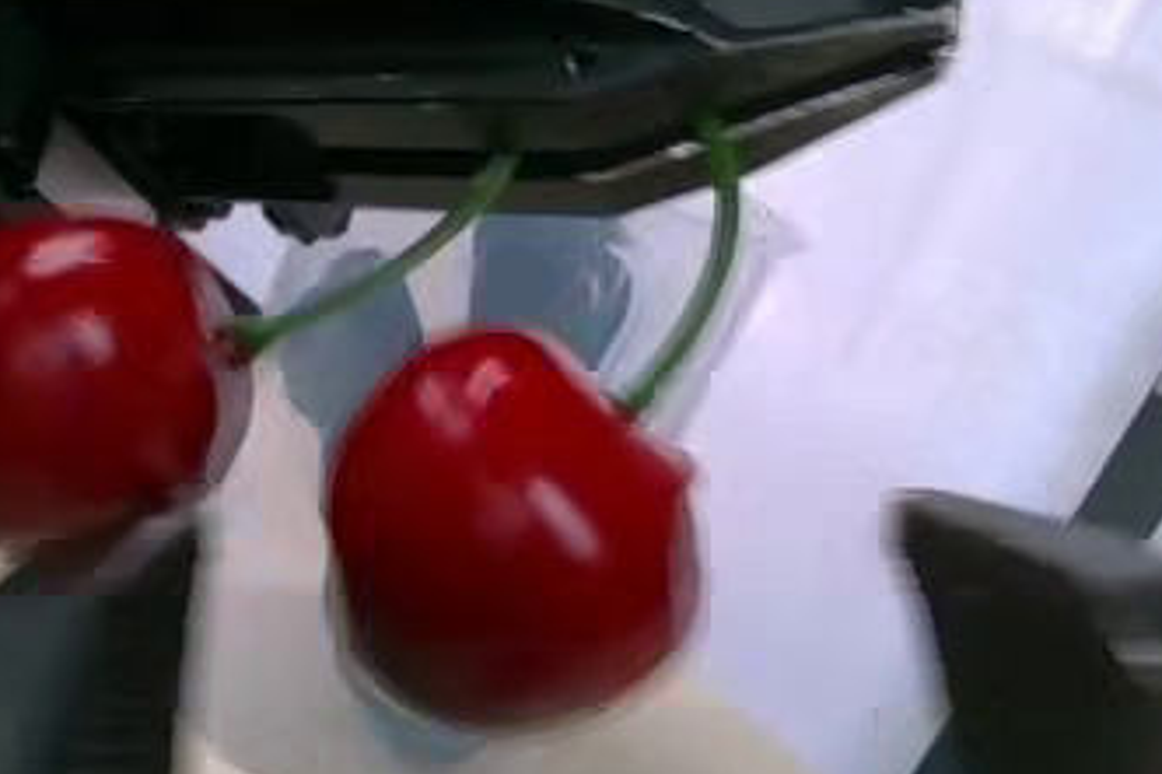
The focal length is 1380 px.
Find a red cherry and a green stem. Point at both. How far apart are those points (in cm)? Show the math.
Red cherry: at (512, 530), depth ~ 9.4 cm
Green stem: at (715, 138), depth ~ 10.3 cm
Difference in the image plane ~ 3.3 cm
Depth difference = 10.3 - 9.4 = 0.9 cm
Distance = sqrt(difference in the image plane**2 + depth difference**2) = sqrt(3.3**2 + 0.9**2) = 3.4 cm
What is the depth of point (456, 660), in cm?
9.7
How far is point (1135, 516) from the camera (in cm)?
70.8
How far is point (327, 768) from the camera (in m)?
0.497
